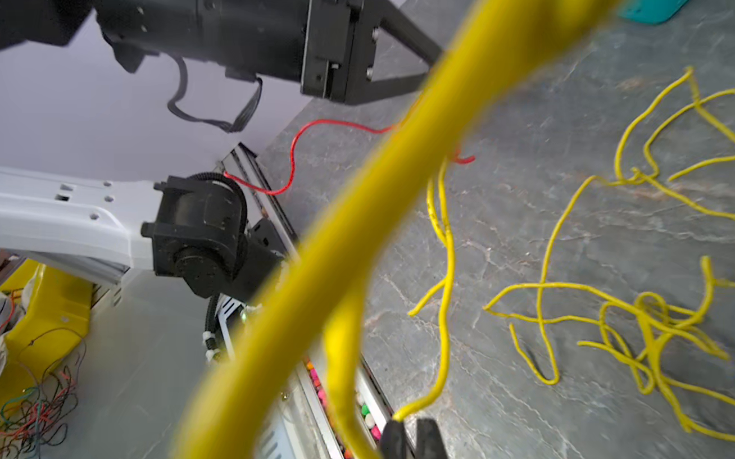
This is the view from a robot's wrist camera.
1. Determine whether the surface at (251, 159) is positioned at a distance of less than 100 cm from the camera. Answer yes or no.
Yes.
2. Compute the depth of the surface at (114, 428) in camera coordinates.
51.0 cm.
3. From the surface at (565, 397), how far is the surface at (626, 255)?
10.7 cm.
